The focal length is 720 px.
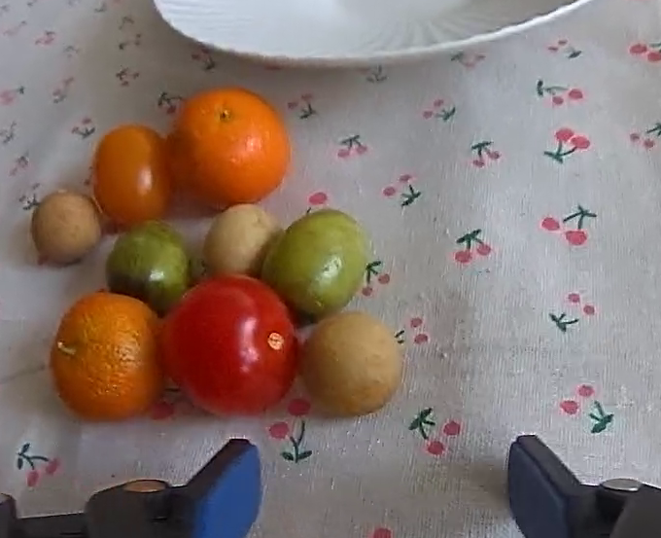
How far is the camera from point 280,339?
0.188m

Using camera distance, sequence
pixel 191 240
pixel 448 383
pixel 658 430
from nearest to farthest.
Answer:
pixel 658 430 → pixel 448 383 → pixel 191 240

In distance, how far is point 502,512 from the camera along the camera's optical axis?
164mm

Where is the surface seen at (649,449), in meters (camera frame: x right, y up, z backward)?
(0.079, -0.045, -0.165)

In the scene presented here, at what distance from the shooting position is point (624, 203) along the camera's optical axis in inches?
8.48

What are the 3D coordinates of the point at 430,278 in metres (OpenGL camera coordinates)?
(0.029, -0.003, -0.213)

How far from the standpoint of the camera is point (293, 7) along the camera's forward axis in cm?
30.8

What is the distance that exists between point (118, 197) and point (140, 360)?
3.02 inches

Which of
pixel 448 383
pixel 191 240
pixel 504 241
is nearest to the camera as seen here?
pixel 448 383

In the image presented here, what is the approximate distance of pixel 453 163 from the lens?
0.240 meters

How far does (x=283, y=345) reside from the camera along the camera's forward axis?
0.189m

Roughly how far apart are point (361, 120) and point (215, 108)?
0.060m

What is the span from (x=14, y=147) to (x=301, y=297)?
0.634 feet

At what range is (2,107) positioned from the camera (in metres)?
0.345

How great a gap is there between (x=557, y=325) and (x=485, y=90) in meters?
0.107

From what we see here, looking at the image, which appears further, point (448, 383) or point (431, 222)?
point (431, 222)

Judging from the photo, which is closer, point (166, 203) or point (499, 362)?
point (499, 362)

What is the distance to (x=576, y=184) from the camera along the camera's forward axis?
0.734 feet

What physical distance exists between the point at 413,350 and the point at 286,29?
15.5 centimetres

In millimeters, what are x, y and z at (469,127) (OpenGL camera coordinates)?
(48, 50, -249)

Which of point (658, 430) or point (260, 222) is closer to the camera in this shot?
point (658, 430)

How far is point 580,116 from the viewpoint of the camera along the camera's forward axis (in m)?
0.244

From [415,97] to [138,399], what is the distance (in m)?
0.151
